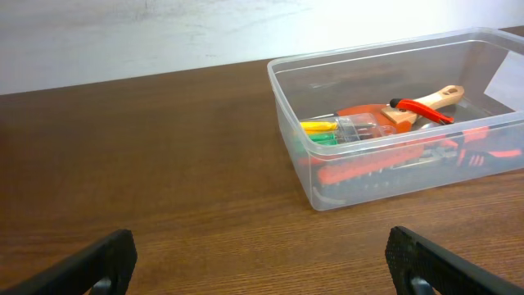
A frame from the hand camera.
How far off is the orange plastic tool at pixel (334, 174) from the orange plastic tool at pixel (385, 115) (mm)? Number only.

192

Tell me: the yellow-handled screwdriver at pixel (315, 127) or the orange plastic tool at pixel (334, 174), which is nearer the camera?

orange plastic tool

